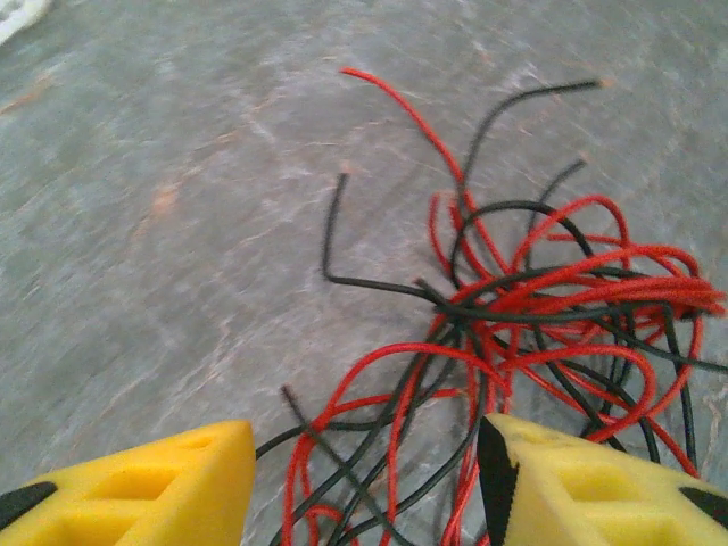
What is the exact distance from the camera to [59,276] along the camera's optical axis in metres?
0.21

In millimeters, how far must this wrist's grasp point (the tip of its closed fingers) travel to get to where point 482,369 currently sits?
95

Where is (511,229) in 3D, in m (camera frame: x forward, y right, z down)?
(0.226, 0.077, -0.023)

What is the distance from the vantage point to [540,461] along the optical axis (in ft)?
0.23

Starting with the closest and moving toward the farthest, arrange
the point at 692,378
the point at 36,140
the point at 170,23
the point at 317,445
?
the point at 317,445 < the point at 692,378 < the point at 36,140 < the point at 170,23

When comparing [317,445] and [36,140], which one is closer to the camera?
[317,445]

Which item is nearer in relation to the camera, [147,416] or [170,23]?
[147,416]

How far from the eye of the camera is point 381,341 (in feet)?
0.68

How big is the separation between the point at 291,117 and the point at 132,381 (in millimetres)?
152

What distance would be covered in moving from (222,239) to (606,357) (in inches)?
7.52

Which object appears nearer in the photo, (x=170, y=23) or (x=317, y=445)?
(x=317, y=445)

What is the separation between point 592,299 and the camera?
5.61 inches

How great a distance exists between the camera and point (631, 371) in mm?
207

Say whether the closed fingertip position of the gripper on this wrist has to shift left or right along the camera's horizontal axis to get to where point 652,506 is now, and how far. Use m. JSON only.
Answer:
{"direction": "right", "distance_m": 0.037}

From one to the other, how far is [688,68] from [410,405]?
258mm

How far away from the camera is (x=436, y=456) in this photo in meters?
0.19

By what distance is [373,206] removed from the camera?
0.742 feet

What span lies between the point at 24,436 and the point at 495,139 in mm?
263

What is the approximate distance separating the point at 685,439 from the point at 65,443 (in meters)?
0.27

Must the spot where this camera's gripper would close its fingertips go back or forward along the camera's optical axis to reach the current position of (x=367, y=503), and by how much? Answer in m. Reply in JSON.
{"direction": "forward", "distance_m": 0.077}

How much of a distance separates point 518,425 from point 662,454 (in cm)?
16.2

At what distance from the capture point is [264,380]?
19.9cm

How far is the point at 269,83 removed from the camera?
0.806 feet

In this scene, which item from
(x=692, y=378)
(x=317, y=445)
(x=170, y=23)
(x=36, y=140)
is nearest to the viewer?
(x=317, y=445)

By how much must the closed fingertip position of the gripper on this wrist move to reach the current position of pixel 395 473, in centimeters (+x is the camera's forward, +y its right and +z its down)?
(8.1, 1.3, 4.3)

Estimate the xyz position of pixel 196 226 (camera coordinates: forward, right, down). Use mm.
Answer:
(219, -80, -23)

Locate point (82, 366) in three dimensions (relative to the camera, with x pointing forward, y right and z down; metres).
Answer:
(0.197, -0.123, 0.041)
